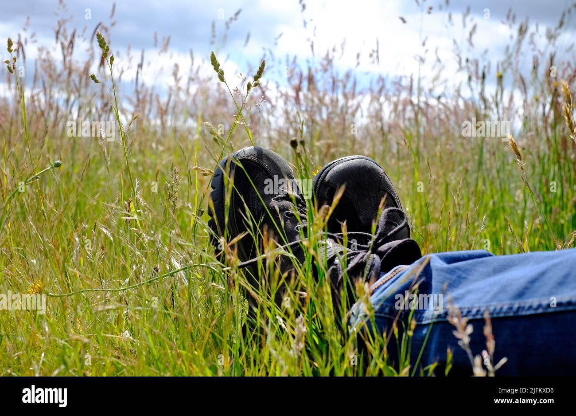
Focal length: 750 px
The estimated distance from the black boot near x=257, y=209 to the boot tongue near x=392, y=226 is 19 cm.
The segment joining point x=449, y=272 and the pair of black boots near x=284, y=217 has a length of 26 cm.
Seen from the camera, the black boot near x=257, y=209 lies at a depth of 98 cm.
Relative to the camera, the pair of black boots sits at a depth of 92 cm.
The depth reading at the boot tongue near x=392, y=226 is 89 cm.
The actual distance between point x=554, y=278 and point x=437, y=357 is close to 13 cm.
